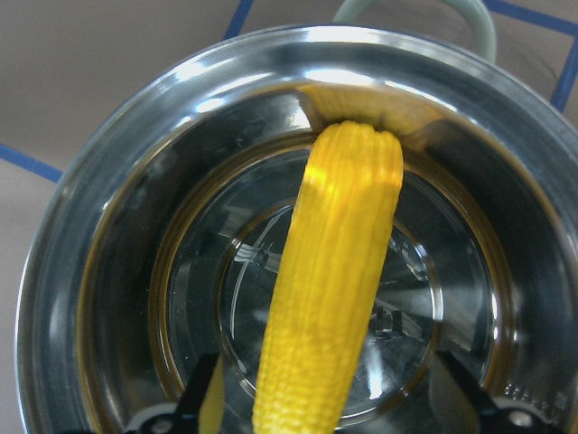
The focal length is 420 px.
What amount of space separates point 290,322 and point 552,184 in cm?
12.3

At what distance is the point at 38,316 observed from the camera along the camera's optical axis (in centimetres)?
17.2

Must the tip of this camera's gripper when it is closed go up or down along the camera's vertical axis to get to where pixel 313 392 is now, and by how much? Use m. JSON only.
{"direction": "down", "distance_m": 0.021}

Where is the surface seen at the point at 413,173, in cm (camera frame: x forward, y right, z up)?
(22.5, 6.5, 2.3)

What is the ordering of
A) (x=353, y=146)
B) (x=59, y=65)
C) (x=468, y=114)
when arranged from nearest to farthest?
(x=468, y=114)
(x=353, y=146)
(x=59, y=65)

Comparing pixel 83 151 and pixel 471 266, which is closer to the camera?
pixel 83 151

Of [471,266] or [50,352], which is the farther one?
[471,266]

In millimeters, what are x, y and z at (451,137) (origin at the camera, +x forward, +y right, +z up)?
(184, 70, 35)

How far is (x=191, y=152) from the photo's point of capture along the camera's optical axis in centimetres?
20.3

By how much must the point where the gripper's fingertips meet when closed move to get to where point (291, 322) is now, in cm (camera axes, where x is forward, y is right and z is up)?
(3.5, -1.3, 0.9)

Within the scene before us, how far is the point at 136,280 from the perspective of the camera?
0.221 m

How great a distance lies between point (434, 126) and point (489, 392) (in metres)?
0.111

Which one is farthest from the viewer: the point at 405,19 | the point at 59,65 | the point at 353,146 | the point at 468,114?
the point at 59,65

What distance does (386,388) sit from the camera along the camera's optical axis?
0.235 meters

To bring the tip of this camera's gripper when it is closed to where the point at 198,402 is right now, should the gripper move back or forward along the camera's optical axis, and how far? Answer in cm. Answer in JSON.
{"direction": "back", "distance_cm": 3.5}

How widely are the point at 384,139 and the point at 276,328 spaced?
0.104m

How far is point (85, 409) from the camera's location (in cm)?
17.4

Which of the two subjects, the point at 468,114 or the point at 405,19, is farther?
the point at 405,19

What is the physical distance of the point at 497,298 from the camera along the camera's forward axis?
213 mm

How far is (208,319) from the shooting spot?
0.250 metres

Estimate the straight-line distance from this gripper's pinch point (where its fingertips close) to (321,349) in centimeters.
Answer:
3.0

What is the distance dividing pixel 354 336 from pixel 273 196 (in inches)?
3.81

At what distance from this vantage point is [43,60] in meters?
0.332

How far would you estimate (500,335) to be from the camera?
21.0 cm

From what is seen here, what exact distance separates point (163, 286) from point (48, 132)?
17.7cm

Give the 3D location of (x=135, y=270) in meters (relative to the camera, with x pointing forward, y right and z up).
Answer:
(0.219, -0.082, -0.029)

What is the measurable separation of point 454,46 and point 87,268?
0.179 meters
